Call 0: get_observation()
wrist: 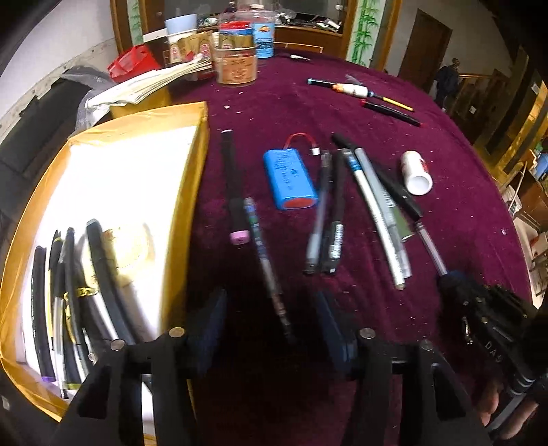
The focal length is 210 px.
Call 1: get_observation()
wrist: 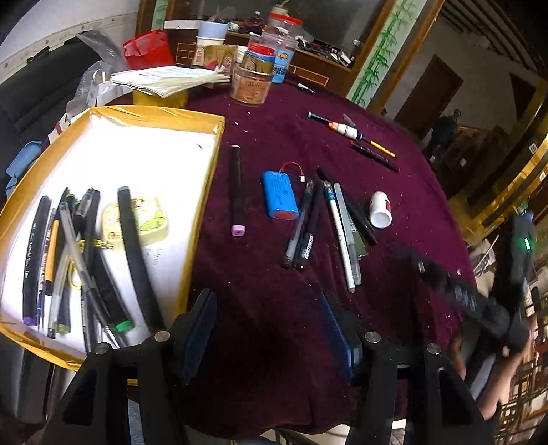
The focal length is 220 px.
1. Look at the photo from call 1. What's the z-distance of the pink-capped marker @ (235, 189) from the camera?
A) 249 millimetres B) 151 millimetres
A
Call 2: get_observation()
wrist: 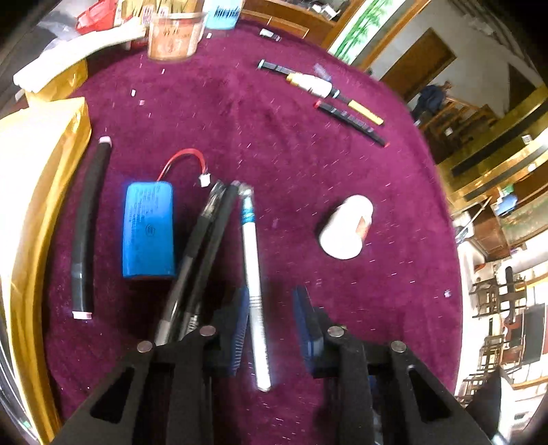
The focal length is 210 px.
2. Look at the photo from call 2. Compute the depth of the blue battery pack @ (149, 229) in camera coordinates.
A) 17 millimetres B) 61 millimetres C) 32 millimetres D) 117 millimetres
D
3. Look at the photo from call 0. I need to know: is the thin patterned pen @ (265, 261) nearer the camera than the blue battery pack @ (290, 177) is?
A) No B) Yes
B
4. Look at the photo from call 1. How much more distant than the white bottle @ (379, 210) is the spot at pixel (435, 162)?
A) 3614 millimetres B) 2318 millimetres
B
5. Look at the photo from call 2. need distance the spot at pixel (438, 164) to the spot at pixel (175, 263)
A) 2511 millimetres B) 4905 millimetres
A
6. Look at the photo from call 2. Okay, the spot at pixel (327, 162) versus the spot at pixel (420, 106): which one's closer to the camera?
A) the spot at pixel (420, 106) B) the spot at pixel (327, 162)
B
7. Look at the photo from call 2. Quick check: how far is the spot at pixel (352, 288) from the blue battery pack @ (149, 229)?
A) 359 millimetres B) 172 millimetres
B
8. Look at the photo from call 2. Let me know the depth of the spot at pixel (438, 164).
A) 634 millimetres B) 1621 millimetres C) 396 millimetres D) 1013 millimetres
B
